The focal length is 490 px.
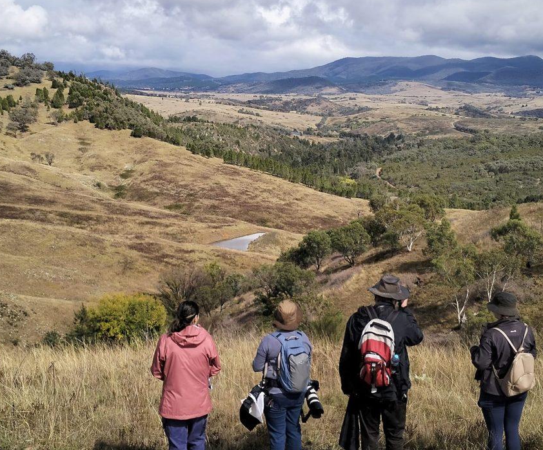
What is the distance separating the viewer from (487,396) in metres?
4.43

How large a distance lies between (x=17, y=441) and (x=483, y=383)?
4598 mm

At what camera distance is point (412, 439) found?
16.4ft

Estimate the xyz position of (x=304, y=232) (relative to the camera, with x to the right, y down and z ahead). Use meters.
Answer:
(4.26, 1.01, 64.61)

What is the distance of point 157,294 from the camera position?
36.3 metres

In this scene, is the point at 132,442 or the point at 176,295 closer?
the point at 132,442

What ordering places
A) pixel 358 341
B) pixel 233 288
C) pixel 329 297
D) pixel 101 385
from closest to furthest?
pixel 358 341, pixel 101 385, pixel 329 297, pixel 233 288

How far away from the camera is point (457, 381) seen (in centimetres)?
682

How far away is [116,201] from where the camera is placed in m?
60.7

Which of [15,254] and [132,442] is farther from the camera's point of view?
[15,254]

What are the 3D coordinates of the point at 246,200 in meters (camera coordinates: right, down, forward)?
(-3.88, -3.62, 74.85)

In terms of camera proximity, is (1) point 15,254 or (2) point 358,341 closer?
(2) point 358,341

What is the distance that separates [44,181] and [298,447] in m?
65.1

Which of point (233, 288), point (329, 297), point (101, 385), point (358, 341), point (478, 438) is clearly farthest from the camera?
point (233, 288)

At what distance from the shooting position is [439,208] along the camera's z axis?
40.9 meters

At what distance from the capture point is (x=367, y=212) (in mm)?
75417

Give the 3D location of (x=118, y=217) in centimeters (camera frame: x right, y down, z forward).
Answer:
(-1674, -72, 5385)

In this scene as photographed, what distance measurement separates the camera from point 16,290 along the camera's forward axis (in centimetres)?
3210

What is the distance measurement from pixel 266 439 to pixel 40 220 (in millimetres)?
48722

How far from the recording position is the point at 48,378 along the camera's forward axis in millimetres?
6523

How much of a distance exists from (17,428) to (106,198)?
60.7 metres

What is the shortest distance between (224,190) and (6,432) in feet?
240

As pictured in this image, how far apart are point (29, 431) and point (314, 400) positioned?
3036 millimetres
